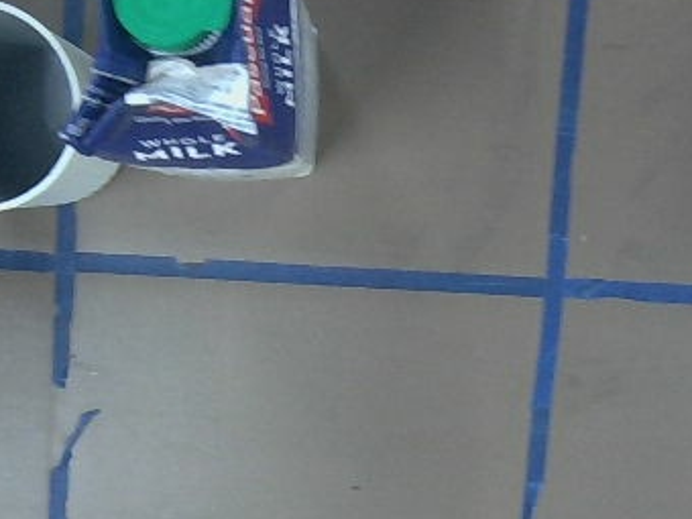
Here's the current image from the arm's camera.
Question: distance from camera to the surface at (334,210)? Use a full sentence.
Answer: Along the camera's viewing axis, the surface at (334,210) is 475 millimeters out.

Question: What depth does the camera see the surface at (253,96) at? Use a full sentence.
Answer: The picture puts the surface at (253,96) at a depth of 283 millimeters.

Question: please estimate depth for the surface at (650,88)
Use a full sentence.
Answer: The surface at (650,88) sits 470 millimeters from the camera.

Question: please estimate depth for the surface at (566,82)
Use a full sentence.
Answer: Relative to the camera, the surface at (566,82) sits at a depth of 470 millimeters.

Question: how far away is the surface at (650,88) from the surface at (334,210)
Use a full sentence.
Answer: The vector from the surface at (334,210) to the surface at (650,88) has a length of 167 millimeters.

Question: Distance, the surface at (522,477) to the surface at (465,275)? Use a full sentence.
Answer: Between the surface at (522,477) and the surface at (465,275), the distance is 110 millimeters.

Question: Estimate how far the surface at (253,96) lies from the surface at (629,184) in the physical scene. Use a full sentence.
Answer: The real-world distance between the surface at (629,184) and the surface at (253,96) is approximately 255 millimeters.

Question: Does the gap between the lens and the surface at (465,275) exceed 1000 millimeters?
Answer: no

